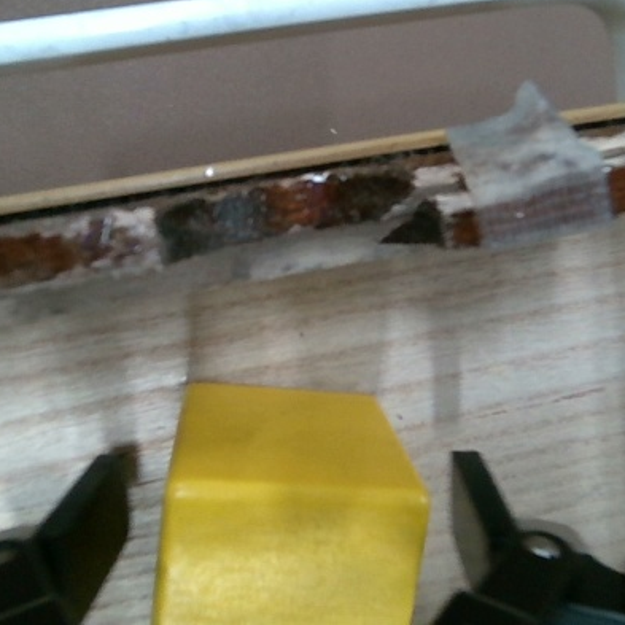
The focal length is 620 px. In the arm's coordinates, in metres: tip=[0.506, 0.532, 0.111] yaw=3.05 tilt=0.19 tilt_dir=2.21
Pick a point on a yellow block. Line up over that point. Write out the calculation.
Yellow block: at (296, 501)
Going straight down, the gripper lands at: (289, 469)
Gap right in the image ≈ -0.001 m
Gap up in the image ≈ 0.025 m (measured parallel to the ground, though from here the point appears below the landing spot)
Image right, in the arm's axes = (cos(yaw), sin(yaw)) = (cos(3.05), sin(3.05)) = (-0.996, 0.091)
Image up, in the arm's axes = (-sin(yaw), cos(yaw)) = (-0.091, -0.996)
Move = gap right × image right + gap up × image up = -0.001 × (-0.996, 0.091) + 0.025 × (-0.091, -0.996) = (-0.001, -0.025) m
New position = tip + move = (0.506, 0.532) + (-0.001, -0.025) = (0.505, 0.507) m
Distance to move = √((-0.001)² + (-0.025)²) = 0.025 m
Lined up before moving (within 0.02 m)? 0.025 ≥ 0.02, so no
